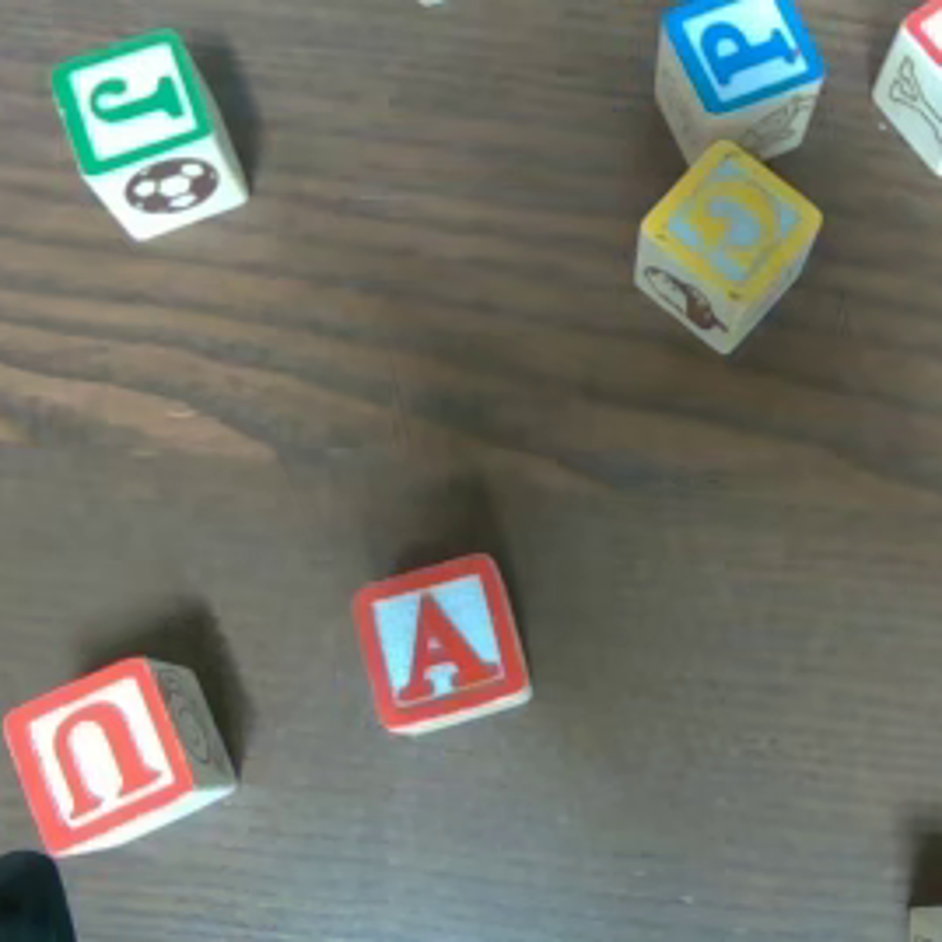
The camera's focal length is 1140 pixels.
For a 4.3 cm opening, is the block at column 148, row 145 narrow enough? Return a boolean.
true

